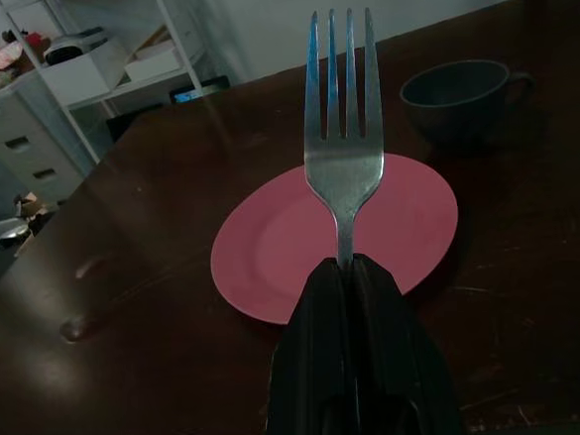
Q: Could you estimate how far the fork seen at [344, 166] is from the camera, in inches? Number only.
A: 4.7
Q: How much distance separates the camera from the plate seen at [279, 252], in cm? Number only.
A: 32.4
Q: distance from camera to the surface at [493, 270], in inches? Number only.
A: 9.8
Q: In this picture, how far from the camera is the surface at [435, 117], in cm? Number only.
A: 33.3
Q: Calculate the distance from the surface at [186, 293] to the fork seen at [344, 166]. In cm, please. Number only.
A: 25.2
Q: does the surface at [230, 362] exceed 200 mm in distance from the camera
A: Yep.
